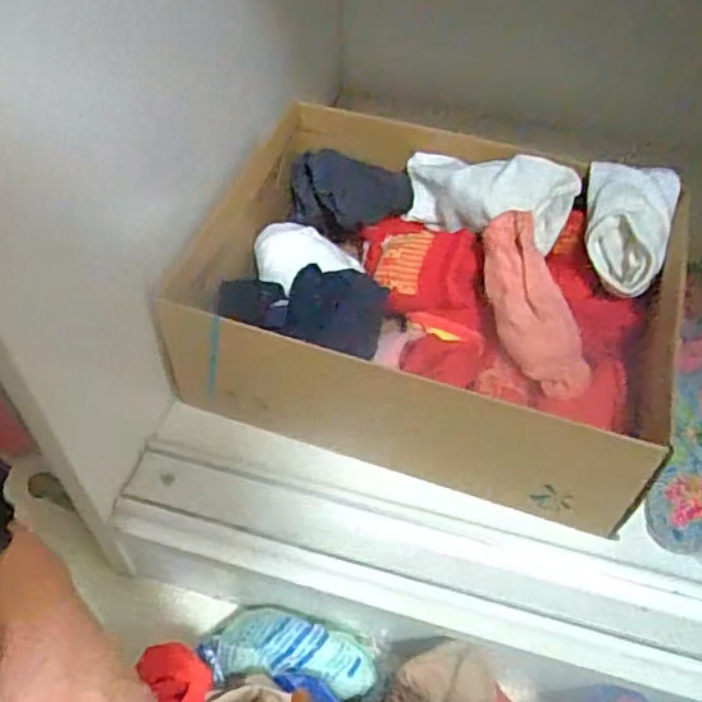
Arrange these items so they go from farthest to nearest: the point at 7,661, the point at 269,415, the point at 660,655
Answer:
the point at 269,415
the point at 660,655
the point at 7,661

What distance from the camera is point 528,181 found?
54.1cm

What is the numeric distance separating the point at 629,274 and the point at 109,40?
0.399 meters

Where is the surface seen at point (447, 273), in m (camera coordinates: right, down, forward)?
(0.075, -0.060, 0.550)

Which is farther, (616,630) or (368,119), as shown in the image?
(368,119)

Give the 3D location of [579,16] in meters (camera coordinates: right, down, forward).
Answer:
(0.216, -0.317, 0.675)

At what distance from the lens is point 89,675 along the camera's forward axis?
313mm

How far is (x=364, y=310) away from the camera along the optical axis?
0.562 m

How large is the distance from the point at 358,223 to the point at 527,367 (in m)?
0.201

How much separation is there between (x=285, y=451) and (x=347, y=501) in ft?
0.205

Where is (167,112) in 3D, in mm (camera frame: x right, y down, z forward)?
(-131, -170, 507)

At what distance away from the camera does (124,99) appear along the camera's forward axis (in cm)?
49.4

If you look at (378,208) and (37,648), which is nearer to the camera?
(37,648)

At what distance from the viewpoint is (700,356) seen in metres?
0.567

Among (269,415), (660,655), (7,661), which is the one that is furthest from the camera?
(269,415)

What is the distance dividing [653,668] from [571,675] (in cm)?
8.1

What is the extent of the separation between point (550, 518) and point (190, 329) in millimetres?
282

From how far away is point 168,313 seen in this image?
0.472m

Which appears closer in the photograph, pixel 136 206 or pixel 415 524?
pixel 415 524

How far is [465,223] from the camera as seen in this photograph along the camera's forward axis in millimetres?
575

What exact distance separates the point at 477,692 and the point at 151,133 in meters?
0.449

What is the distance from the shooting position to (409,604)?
46.2 centimetres

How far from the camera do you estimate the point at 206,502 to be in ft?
1.635
